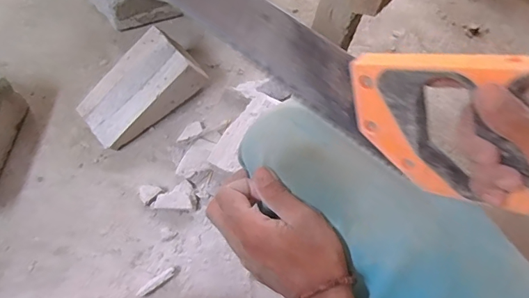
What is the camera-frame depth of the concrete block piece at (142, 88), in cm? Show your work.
Edges: (96, 138), (185, 50)
Real span across the line of sight ≈ 21.4 cm
Apparent span = √((185 - 96)² + (138 - 50)²) = 125 px
Focal length ≈ 450 px
Distance = focal length × real span / apparent span = 450 × 21.4 / 125 = 77.0 cm
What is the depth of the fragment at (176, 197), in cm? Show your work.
Edges: (150, 205), (196, 207)
Real span across the line of sight ≈ 7.5 cm
Apparent span = √((196 - 150)² + (207 - 205)²) = 46 px
Distance = focal length × real span / apparent span = 450 × 7.5 / 46 = 73.4 cm
